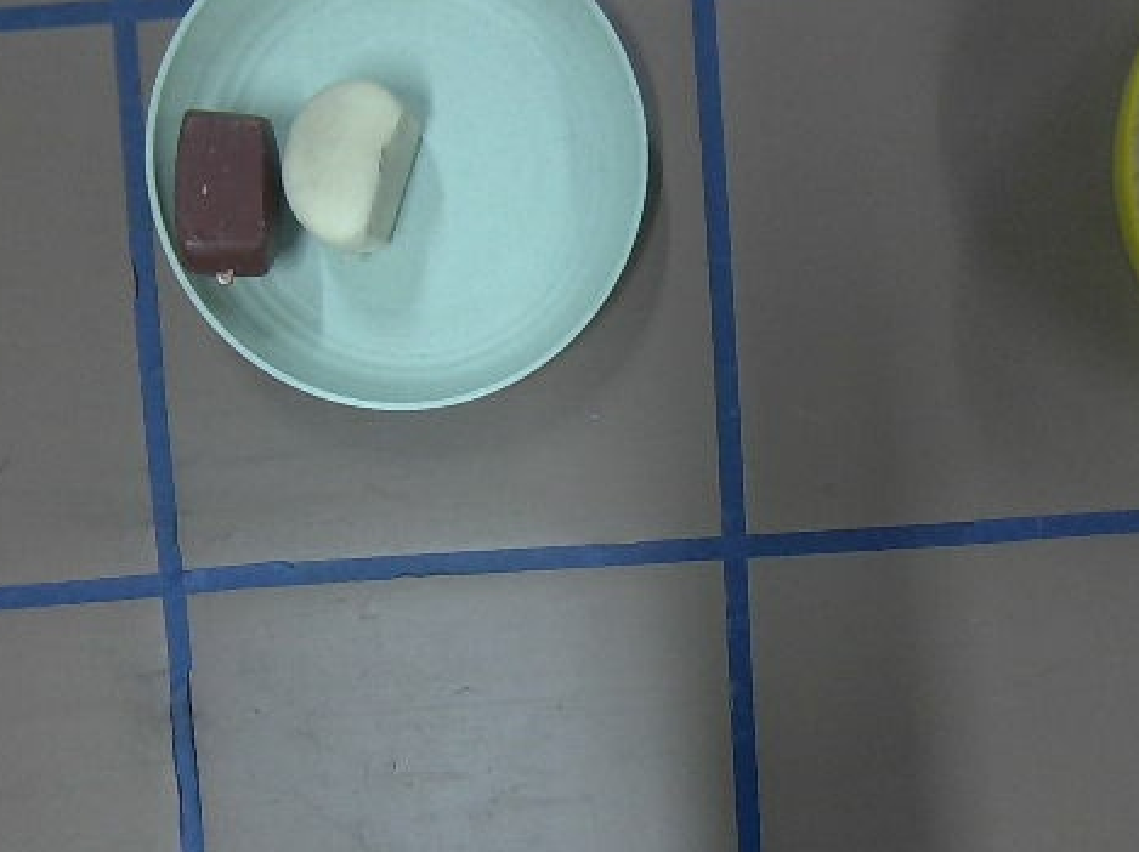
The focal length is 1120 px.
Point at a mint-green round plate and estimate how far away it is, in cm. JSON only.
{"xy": [523, 200], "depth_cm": 46.7}
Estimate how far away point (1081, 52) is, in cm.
46.4
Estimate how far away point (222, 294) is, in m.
0.457
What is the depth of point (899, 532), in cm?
47.8
